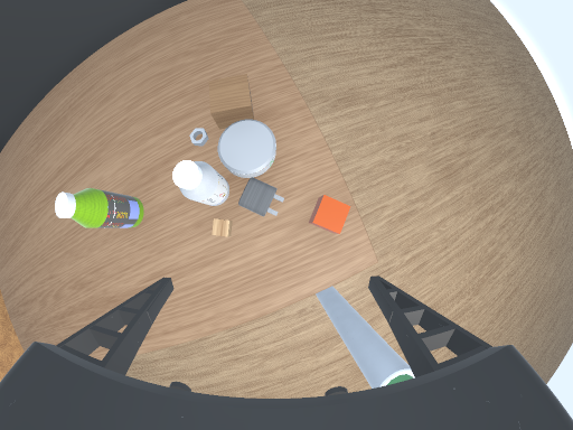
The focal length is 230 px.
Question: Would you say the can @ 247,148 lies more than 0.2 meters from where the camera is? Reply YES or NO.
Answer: YES

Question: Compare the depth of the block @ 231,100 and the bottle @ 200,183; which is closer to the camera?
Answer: Between the block @ 231,100 and the bottle @ 200,183, the one closer to the camera is the bottle.

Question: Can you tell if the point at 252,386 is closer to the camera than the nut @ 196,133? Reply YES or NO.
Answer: NO

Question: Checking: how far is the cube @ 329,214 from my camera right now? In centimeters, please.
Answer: The cube @ 329,214 is at a depth of 30.7 centimeters.

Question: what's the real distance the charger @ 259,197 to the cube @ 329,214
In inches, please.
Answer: A straight line from the charger @ 259,197 to the cube @ 329,214 would be 4.0 inches long.

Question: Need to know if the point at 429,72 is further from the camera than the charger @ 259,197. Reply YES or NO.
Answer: YES

